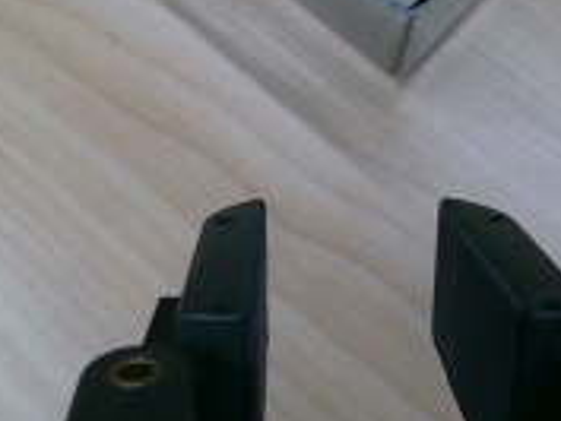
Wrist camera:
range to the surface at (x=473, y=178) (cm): 18.1
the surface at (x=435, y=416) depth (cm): 16.8
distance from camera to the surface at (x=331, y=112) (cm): 18.6
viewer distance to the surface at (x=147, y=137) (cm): 18.7
